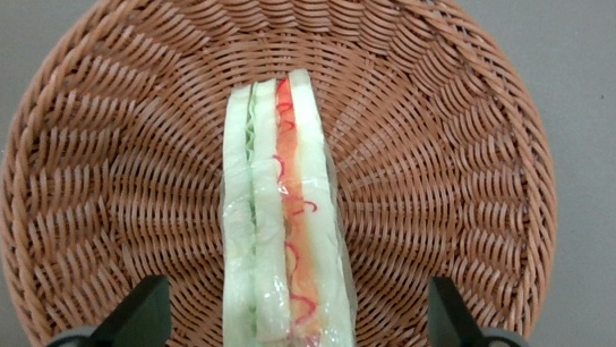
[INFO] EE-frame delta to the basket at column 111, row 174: 0.12 m left, 0.02 m up and 0.11 m forward
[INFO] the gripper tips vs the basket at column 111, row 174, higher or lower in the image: lower
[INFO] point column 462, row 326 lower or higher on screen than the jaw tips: lower
